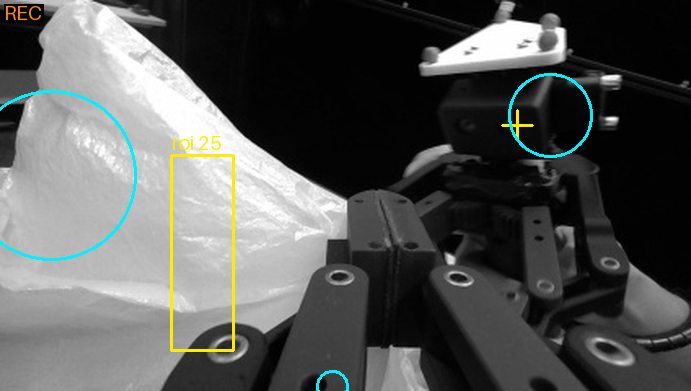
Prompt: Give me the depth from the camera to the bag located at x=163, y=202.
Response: about 13.3 cm

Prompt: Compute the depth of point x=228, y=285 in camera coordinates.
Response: about 13.5 cm

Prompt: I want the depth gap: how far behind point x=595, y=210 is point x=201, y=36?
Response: about 147.6 cm

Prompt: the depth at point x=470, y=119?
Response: about 13.7 cm

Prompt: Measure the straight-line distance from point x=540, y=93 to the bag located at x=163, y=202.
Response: about 14.2 cm

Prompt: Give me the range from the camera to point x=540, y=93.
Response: about 12.2 cm

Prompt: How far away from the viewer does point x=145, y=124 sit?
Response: about 13.7 cm

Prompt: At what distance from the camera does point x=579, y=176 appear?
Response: about 14.1 cm

